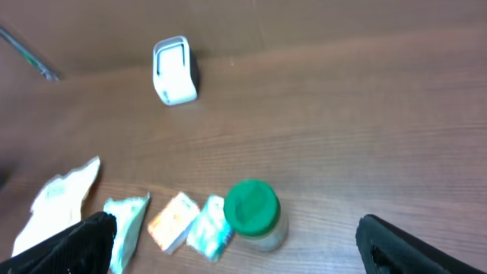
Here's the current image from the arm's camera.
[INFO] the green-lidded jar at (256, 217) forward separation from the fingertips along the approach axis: 14.2 centimetres
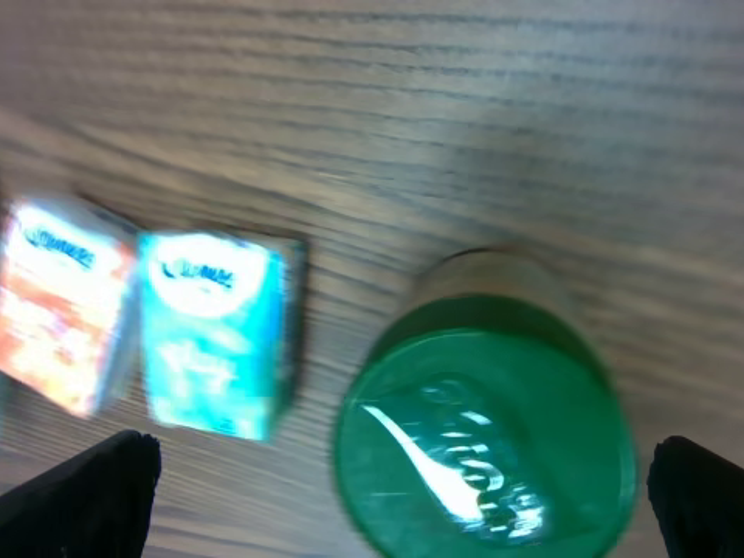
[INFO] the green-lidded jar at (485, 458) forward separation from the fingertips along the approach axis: 0.8 centimetres
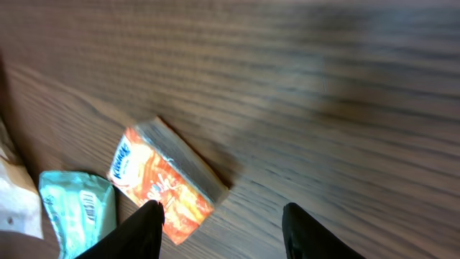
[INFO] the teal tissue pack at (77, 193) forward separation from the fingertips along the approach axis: 8.1 centimetres
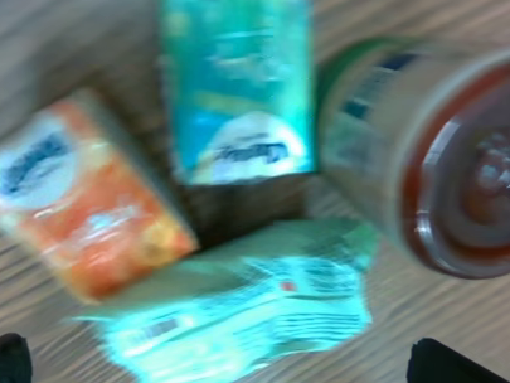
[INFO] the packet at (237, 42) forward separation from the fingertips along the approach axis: 7.0 centimetres
